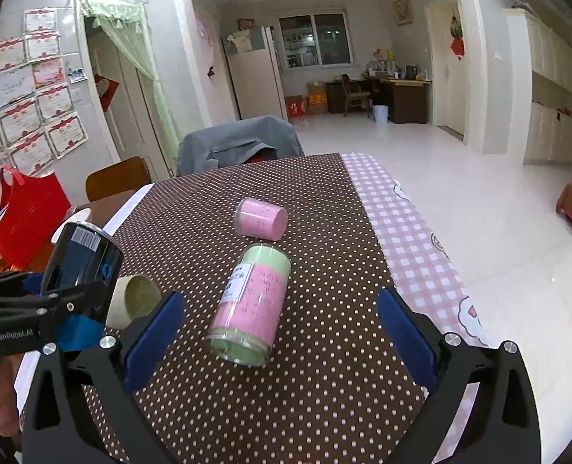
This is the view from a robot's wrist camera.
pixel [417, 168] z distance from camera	199.0 cm
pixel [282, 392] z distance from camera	20.6 cm
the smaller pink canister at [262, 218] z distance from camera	36.6 cm
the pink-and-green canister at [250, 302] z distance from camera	23.4 cm
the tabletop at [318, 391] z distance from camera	20.1 cm
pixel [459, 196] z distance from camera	157.2 cm
